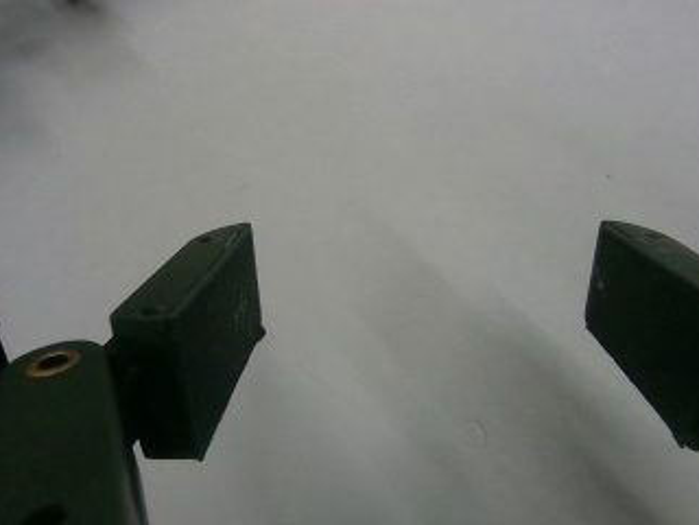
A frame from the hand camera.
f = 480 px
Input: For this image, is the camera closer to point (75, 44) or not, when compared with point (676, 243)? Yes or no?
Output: no
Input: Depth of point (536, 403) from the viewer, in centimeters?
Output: 11.8 cm
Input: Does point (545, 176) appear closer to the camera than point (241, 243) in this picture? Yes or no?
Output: no
